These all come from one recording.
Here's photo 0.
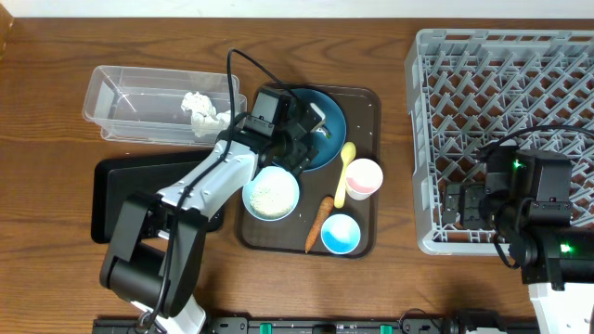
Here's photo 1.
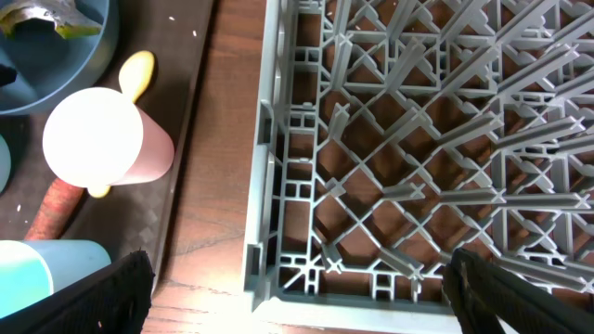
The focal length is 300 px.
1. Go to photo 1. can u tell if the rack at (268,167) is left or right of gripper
left
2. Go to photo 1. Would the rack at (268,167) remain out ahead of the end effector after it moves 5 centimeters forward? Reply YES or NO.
YES
